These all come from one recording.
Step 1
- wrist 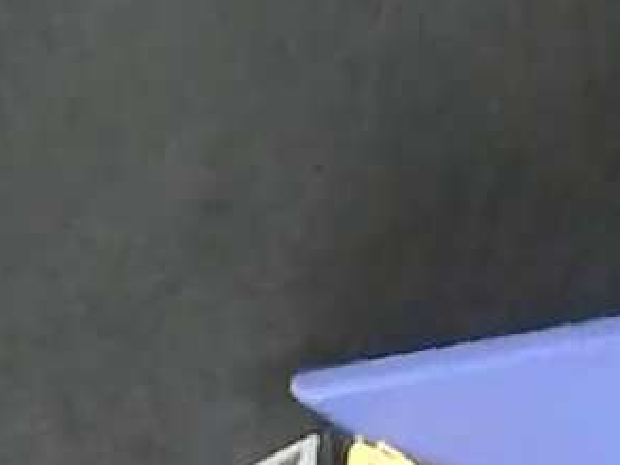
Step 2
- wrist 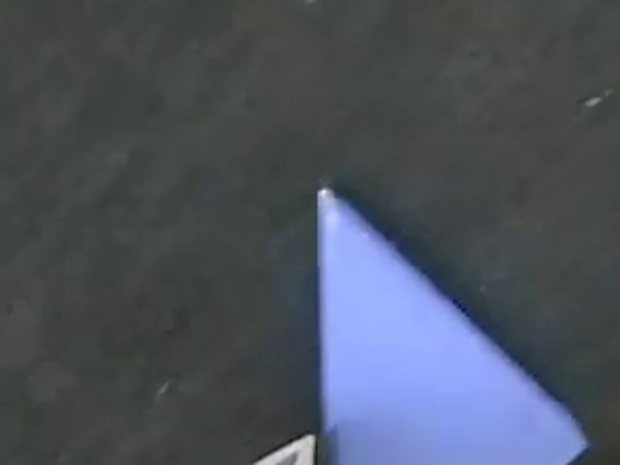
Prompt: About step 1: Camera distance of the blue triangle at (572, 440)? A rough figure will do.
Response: 11 centimeters.

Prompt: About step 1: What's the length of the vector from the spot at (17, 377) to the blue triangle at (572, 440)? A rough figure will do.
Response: 7 centimeters.

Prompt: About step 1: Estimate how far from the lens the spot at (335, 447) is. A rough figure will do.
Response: 12 centimeters.

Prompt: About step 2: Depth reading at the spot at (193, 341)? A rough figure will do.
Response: 12 centimeters.

